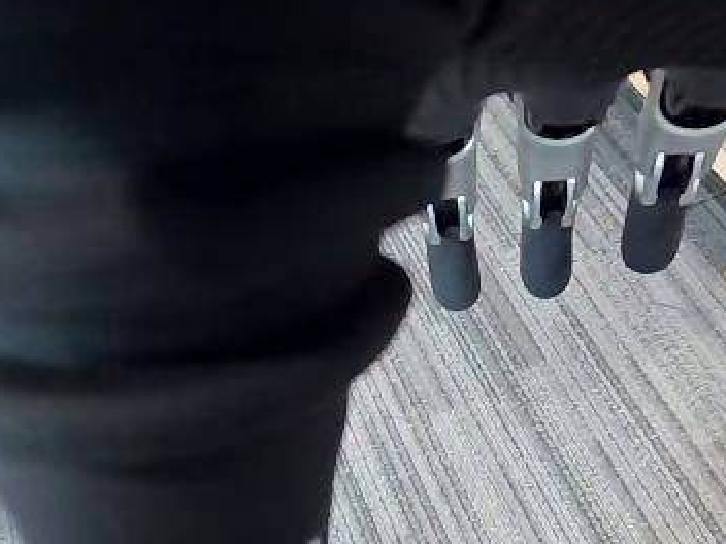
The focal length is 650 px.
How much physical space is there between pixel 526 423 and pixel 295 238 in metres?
0.58

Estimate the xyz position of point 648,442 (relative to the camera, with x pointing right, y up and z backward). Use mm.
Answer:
(264, -156, -568)

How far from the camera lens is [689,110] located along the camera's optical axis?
0.13m

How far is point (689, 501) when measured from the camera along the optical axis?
0.53m

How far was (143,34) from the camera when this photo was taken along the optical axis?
0.05 m

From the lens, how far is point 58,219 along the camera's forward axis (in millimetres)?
56

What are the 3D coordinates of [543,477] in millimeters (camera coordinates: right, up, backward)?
(168, -190, -573)

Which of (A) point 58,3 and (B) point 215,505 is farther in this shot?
(B) point 215,505

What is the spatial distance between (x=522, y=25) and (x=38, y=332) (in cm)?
5.4

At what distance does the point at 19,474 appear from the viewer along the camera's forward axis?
66 mm

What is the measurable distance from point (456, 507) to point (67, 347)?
0.57 m

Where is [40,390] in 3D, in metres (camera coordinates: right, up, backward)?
(-0.030, -0.011, -0.062)

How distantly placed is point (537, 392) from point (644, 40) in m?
0.58

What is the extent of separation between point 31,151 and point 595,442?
60.1 centimetres

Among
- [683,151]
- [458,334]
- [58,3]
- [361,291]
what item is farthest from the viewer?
[458,334]

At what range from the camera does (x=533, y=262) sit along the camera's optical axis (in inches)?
7.41

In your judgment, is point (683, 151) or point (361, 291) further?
point (683, 151)

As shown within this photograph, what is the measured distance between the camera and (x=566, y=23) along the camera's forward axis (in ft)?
0.23

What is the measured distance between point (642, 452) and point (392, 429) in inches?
9.37

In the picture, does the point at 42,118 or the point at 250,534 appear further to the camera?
the point at 250,534

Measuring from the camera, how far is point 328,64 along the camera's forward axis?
57 mm

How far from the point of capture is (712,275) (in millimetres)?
638

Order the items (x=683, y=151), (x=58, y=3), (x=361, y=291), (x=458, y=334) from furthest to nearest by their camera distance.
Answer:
(x=458, y=334)
(x=683, y=151)
(x=361, y=291)
(x=58, y=3)
